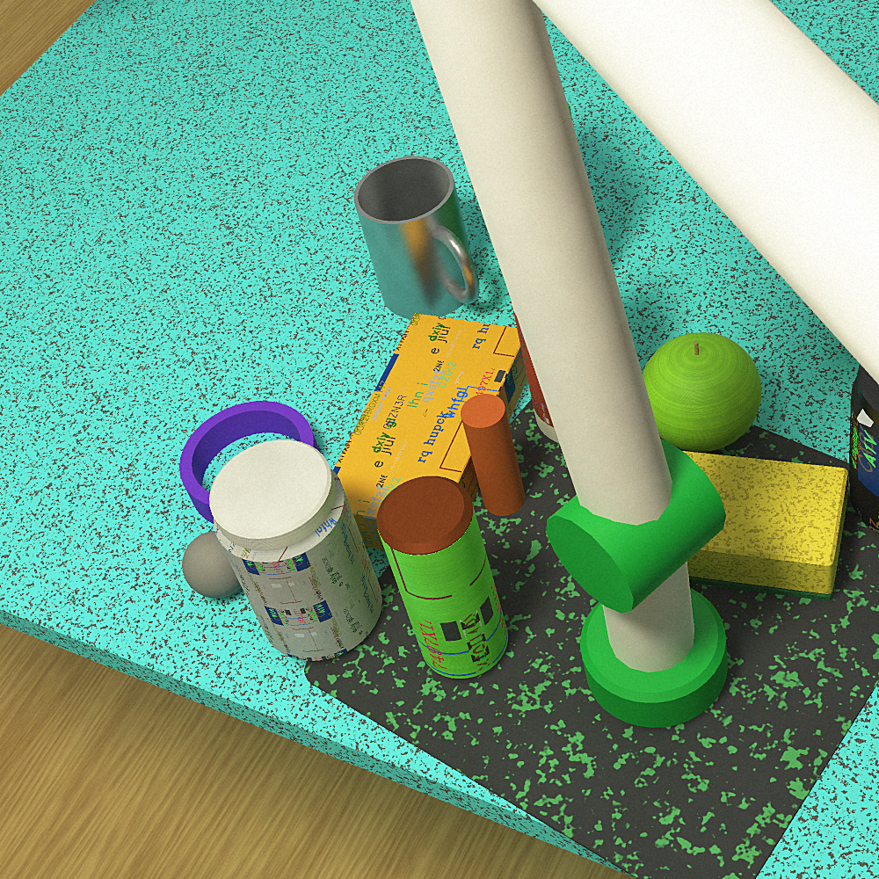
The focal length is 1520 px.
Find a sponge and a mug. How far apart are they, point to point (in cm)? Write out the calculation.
Sponge: pixel (773, 526), depth ≈ 88.3 cm
Mug: pixel (419, 245), depth ≈ 105.4 cm
Gap across the image ≈ 27.9 cm
Depth gap = 105.4 - 88.3 = 17.1 cm
Straight-line distance = sqrt(gap across the image^2 + depth gap^2) = sqrt(27.9^2 + 17.1^2) = 32.7 cm
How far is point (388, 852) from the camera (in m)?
1.71
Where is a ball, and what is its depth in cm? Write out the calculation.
Pixel: (208, 568)
Edges: (193, 541), (220, 597)
Size in the image = sqrt((220 - 193)^2 + (597 - 541)^2) = 62 px
Real size ≈ 3.9 cm
Depth = focal length * real size / size in the image = 1520 * 3.9 / 62 = 95.6 cm
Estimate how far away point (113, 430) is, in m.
1.09
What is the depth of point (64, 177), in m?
1.30
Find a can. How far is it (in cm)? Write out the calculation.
Pixel: (443, 576)
Edges: (400, 592), (488, 563)
Size in the image = sqrt((488 - 400)^2 + (592 - 563)^2) = 93 px
Real size ≈ 5.1 cm
Depth = focal length * real size / size in the image = 1520 * 5.1 / 93 = 83.4 cm
